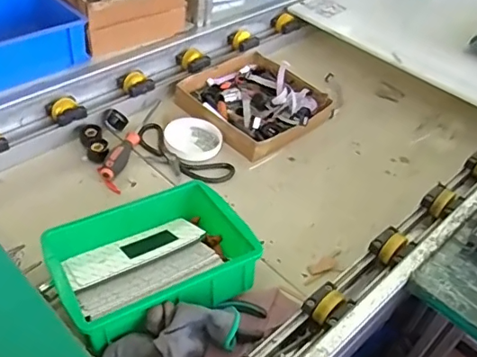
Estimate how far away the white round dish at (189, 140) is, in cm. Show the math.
Edges: (163, 141), (223, 141)
Actual size ≈ 10.6 cm
Apparent size = 223 - 163 = 60 px
Focal length ≈ 510 px
Depth = focal length · actual size / apparent size = 510 · 10.6 / 60 = 90.1 cm
